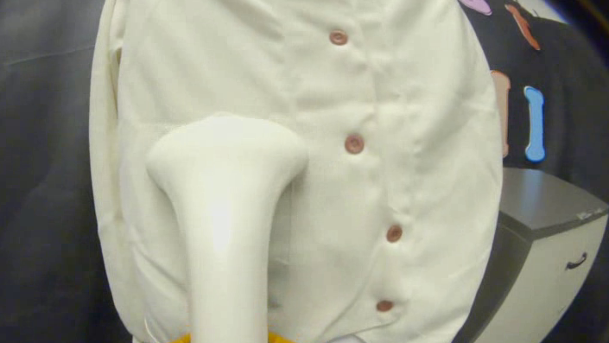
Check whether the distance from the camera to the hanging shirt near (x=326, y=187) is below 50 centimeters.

Yes.

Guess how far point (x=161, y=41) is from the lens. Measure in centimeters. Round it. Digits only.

19

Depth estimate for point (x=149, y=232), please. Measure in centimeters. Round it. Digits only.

20

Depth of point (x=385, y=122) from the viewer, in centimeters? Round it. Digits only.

22

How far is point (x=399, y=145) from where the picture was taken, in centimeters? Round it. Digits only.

22

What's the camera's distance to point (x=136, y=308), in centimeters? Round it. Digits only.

22

